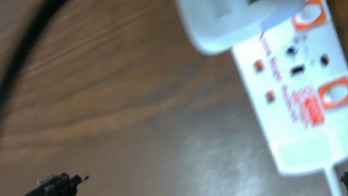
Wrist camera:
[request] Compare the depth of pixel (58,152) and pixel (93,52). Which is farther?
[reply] Pixel (58,152).
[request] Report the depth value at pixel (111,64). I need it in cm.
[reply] ~24.6cm.
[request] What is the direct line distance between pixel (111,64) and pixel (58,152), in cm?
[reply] ~11.4cm.
